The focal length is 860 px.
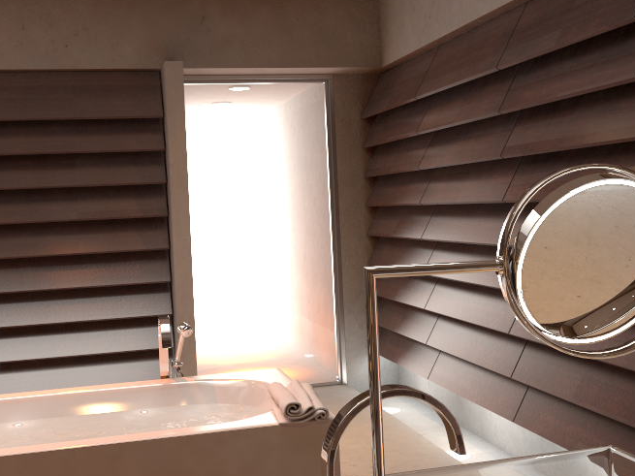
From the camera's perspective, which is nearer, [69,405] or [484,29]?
[69,405]

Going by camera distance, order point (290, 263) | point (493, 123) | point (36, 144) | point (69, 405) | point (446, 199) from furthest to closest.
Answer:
point (290, 263)
point (36, 144)
point (446, 199)
point (493, 123)
point (69, 405)

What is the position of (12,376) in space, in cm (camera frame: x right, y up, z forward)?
(-169, -77, 480)

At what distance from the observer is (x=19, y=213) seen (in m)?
4.76

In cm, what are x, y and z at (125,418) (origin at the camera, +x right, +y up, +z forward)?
(-70, -66, 319)

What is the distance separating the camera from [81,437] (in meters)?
2.95

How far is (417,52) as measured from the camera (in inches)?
191

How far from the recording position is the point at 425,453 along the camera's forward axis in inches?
158

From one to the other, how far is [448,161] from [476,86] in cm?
39

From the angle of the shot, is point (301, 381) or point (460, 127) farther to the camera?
point (301, 381)

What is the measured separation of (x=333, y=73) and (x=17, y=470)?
357 cm

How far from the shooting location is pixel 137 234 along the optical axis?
494 cm

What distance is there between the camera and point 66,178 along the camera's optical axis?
15.8ft

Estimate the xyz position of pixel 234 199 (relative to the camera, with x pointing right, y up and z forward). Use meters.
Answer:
(-0.52, 0.24, 5.39)

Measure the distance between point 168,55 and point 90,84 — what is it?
1.56 feet

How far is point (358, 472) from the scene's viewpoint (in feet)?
12.4

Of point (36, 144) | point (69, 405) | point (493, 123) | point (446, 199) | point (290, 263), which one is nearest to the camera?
point (69, 405)

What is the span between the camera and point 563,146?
10.4 ft

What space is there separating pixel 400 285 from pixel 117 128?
1889mm

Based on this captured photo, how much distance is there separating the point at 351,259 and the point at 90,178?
173 cm

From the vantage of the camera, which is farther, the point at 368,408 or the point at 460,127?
the point at 368,408

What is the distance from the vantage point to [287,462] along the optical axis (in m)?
2.67

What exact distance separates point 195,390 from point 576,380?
146 centimetres
